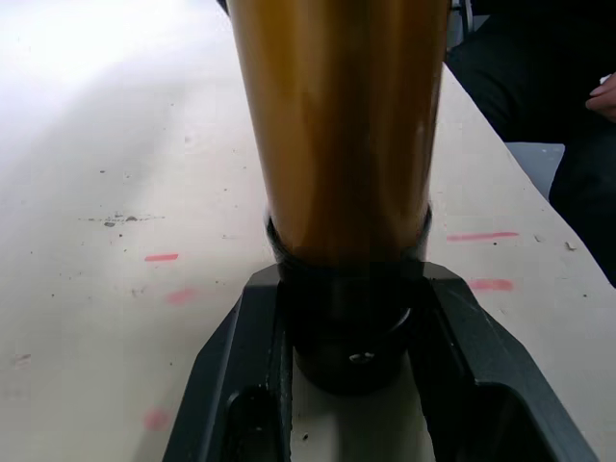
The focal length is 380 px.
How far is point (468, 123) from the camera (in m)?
0.167
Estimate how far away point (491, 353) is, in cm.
6.1
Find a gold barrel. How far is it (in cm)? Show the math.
Position in the image: (343, 209)
Endpoints: (256, 133), (433, 133)
Size in pixels = 433 - 256 = 177 px
Actual size ≈ 2.7 cm
Distance = focal length · actual size / size in pixels = 380 · 2.7 / 177 = 5.8 cm
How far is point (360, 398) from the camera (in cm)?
8.5
